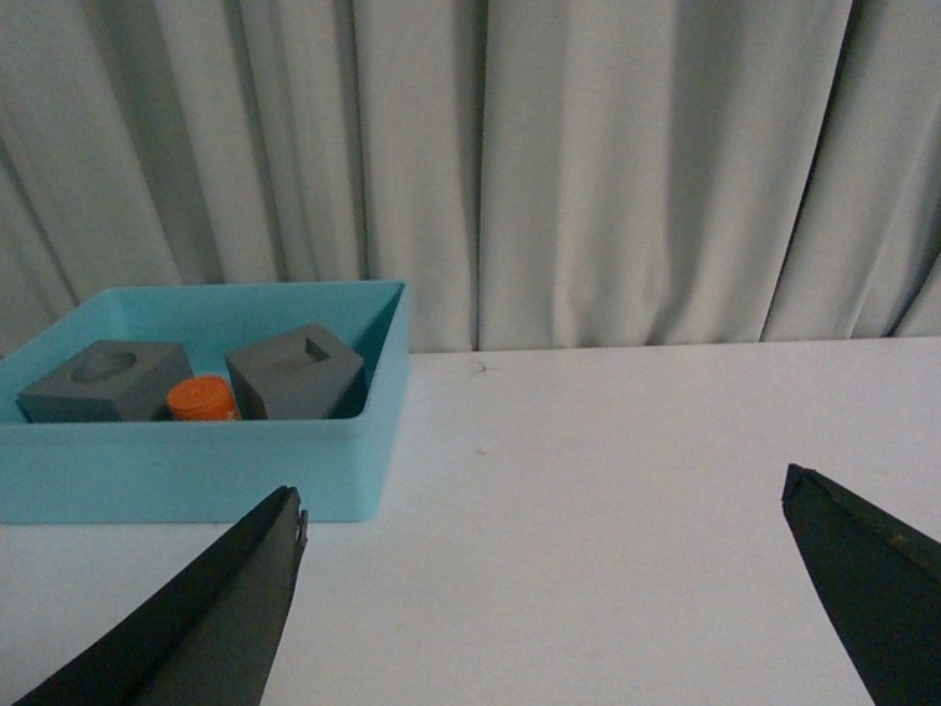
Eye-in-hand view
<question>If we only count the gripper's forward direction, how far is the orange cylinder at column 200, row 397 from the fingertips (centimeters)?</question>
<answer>30.8 centimeters</answer>
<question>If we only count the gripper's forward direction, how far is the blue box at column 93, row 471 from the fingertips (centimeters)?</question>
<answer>24.7 centimeters</answer>
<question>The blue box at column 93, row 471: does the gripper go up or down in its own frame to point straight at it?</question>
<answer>down</answer>
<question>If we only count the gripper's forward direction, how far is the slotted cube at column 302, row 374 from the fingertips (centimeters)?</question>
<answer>33.5 centimeters</answer>
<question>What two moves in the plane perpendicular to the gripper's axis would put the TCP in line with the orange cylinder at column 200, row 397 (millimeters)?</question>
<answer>223 millimeters left, 187 millimeters down</answer>
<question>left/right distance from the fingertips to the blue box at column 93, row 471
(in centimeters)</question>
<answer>28.3 centimeters left</answer>
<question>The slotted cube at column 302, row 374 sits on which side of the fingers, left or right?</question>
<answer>left</answer>
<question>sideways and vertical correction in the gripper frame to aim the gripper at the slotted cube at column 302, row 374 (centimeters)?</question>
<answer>14.9 centimeters left, 18.2 centimeters down</answer>
